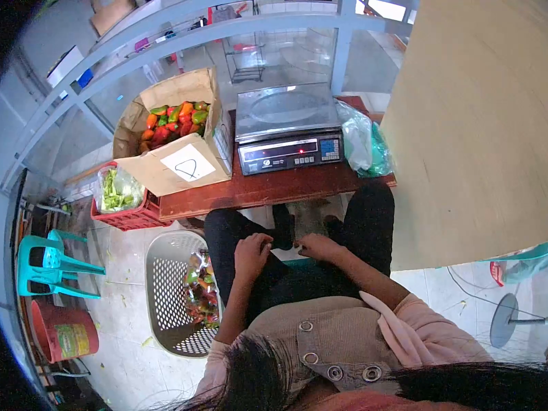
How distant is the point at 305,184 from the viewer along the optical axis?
68.6 centimetres

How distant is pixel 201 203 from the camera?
2.288 feet

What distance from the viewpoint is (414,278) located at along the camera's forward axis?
0.919 metres

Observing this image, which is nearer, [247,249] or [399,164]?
[247,249]

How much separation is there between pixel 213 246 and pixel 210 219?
0.279ft

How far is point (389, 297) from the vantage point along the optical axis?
35.5cm

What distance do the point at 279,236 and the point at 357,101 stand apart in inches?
27.50

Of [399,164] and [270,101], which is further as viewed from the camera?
[270,101]

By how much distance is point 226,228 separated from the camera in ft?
2.112

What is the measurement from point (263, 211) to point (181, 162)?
588 millimetres

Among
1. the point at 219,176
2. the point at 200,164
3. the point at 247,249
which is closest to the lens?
the point at 247,249

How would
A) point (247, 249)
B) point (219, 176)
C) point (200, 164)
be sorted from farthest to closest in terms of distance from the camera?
point (219, 176) > point (200, 164) > point (247, 249)

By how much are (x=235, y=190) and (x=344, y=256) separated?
41.4 centimetres

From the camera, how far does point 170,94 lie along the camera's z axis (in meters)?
0.654

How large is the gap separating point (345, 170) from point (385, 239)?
273 mm

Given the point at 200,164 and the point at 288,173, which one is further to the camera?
the point at 288,173

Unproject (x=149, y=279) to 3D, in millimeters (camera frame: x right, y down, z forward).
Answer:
(-477, 275, 658)

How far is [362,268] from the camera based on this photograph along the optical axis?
425 mm

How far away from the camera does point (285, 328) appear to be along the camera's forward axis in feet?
0.892

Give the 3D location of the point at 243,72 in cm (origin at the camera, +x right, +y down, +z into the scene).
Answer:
(-61.2, -238.9, 325.6)

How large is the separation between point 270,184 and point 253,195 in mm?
66

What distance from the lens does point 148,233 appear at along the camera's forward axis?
1.104 m

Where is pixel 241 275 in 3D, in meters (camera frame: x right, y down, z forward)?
(-0.080, 0.167, 0.479)
